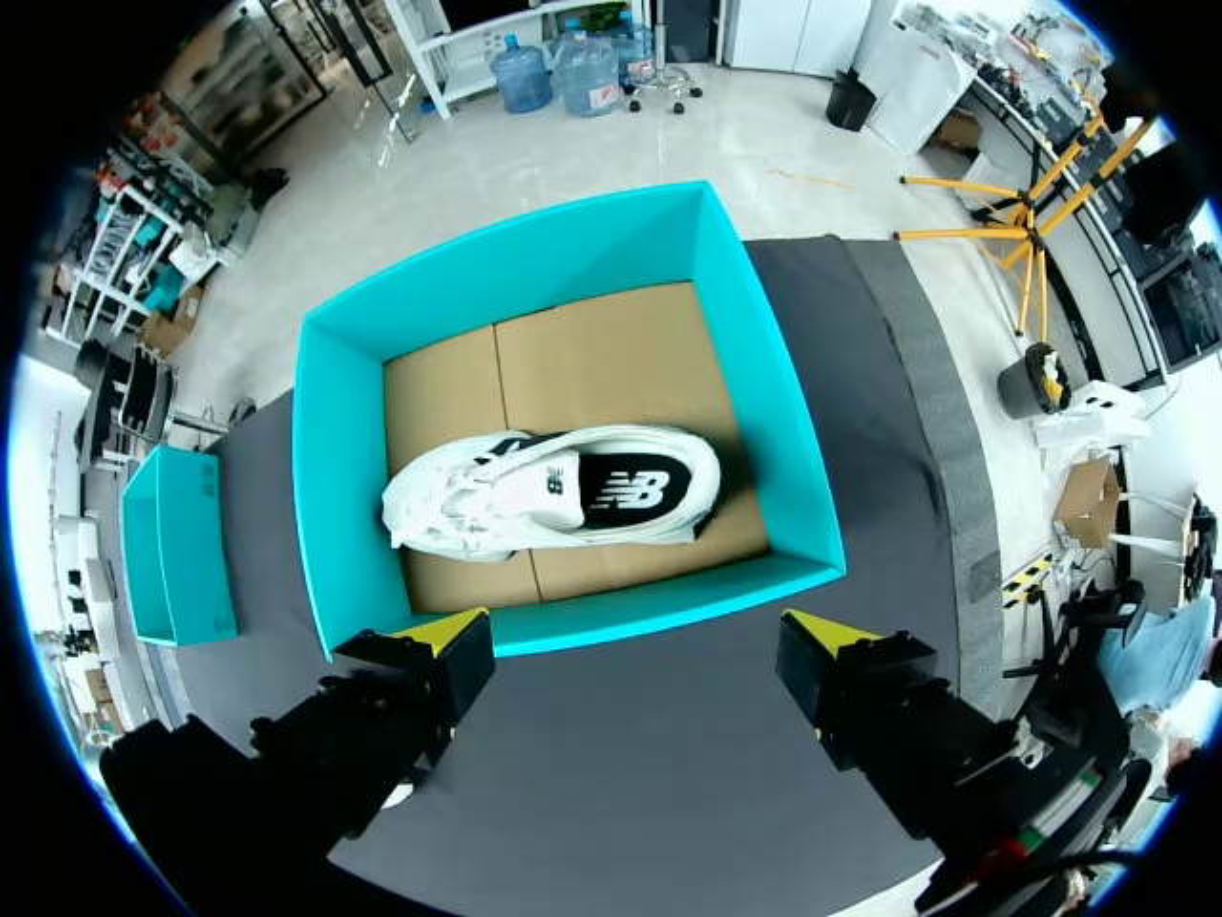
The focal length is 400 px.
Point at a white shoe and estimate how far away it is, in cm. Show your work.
Pixel: (482, 497)
Edge pixels: (545, 436), (556, 546)
Span in the image = sqrt((556 - 545)**2 + (546 - 436)**2) = 111 px
True span ~ 7.5 cm
Depth = focal length * true span / span in the image = 400 * 7.5 / 111 = 27.0 cm
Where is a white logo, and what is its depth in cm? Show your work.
Pixel: (638, 491)
Edge pixels: (602, 490), (663, 490)
Span in the image = 663 - 602 = 61 px
True span ~ 4.7 cm
Depth = focal length * true span / span in the image = 400 * 4.7 / 61 = 30.8 cm
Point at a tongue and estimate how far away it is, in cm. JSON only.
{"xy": [541, 491], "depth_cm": 26.3}
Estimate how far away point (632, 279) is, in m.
0.363
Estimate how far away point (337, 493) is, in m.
0.276
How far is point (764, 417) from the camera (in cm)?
28.5
